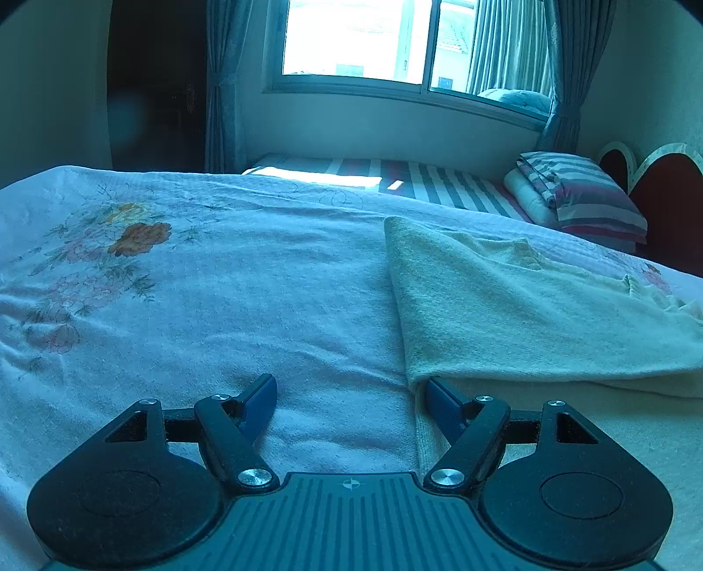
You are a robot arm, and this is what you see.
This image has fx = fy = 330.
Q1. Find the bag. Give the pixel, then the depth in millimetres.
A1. Can't see any bag.

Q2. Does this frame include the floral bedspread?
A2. Yes.

